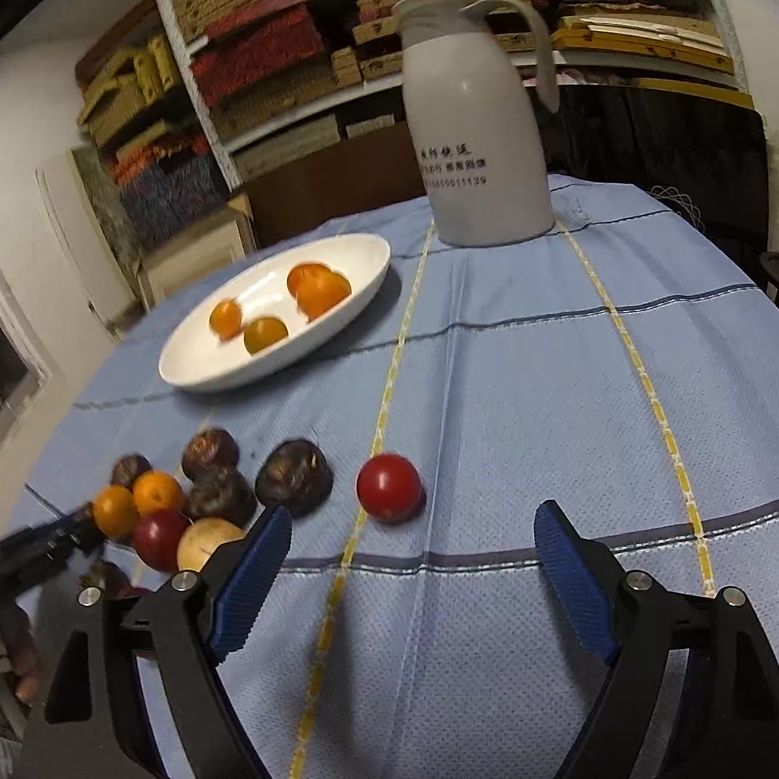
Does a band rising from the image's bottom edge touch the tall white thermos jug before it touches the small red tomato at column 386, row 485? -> no
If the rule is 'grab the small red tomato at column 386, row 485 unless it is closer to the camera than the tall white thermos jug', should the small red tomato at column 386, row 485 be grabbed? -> no
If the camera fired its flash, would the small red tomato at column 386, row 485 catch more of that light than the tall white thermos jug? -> yes
